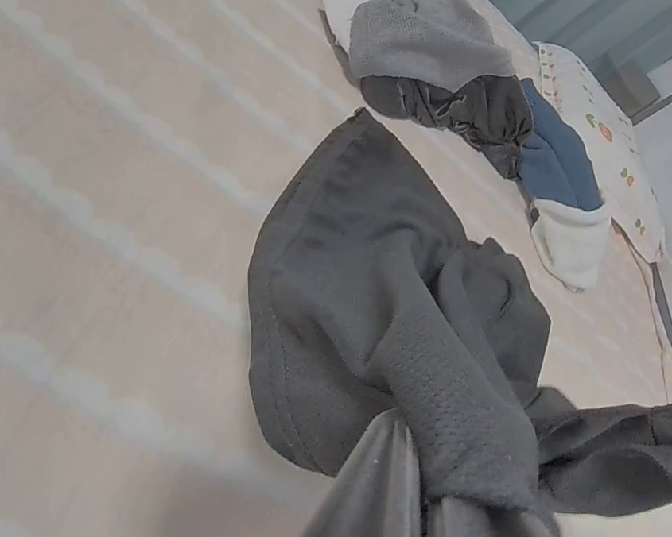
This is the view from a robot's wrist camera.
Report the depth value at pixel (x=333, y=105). 36.8 cm
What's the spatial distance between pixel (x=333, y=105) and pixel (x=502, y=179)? 28.3 cm
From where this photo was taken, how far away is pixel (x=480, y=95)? 44.7 cm
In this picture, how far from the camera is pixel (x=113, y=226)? 21.9 cm
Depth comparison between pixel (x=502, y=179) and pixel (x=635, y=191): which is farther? pixel (x=635, y=191)
